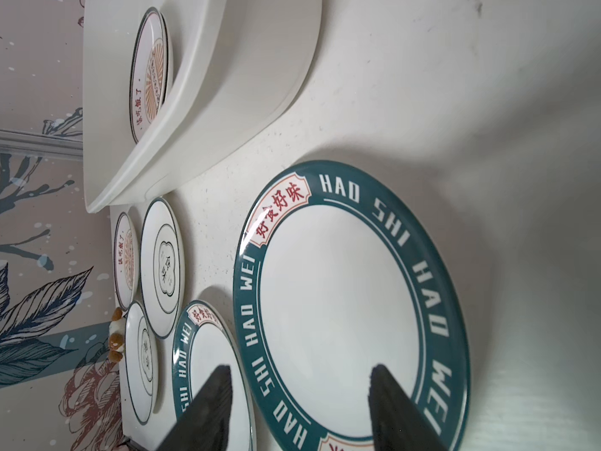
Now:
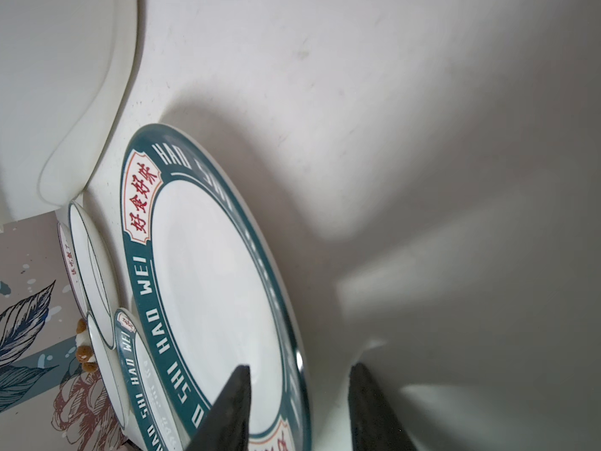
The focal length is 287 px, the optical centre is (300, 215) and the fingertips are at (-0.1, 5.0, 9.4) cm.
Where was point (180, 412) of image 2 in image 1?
[261, 404]
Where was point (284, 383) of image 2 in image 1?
[417, 394]
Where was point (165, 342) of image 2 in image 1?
[253, 337]
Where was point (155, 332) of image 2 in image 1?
[246, 326]
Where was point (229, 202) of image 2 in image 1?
[403, 238]
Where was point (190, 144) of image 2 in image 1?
[378, 185]
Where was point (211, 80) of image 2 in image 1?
[375, 134]
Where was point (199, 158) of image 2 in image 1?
[384, 198]
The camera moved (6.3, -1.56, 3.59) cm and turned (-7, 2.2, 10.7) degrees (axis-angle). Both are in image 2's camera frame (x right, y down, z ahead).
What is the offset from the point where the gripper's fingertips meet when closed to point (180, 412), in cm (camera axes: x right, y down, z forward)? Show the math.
Match in image 1: (261, 404)
Lens distortion: small
With the camera's turn undone = (261, 404) rotated by (7, -2.2, -10.7) degrees = (283, 363)
Disparity in x = 283 - 180 = 103 px
Pixels from centre = 283 - 300 = -17 px
Depth = (focal length * move right - pixels from centre * move ahead) / disparity = (287 * 6.3 - (-17) * 3.59) / 103 = (1808.1 - (-61.03)) / 103 = 1869.13 / 103 = 18.1 cm
Right of the camera: about -7.6 cm
Down from the camera: about 11.6 cm
Offset = (right, down, depth) - fingertips = (-7.6, 11.6, 18.1) - (-0.1, 5.0, 9.4) = (-7.5, 6.6, 8.7) cm
Would closing now pinch that exact spot? no
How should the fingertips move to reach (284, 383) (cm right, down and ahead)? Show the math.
Match in image 1: (417, 394)
Lens distortion: small
With the camera's turn undone = (417, 394) rotated by (7, -2.2, -10.7) degrees = (423, 325)
Disparity in x = 423 - 284 = 139 px
Pixels from centre = 423 - 300 = 123 px
Depth = (focal length * move right - pixels from centre * move ahead) / disparity = (287 * 6.3 - 123 * 3.59) / 139 = (1808.1 - 441.57) / 139 = 1366.53 / 139 = 9.8 cm
Right of the camera: about -0.5 cm
Down from the camera: about 5.4 cm
Offset = (right, down, depth) - fingertips = (-0.5, 5.4, 9.8) - (-0.1, 5.0, 9.4) = (-0.4, 0.4, 0.4) cm
Would closing now pinch that exact spot? yes
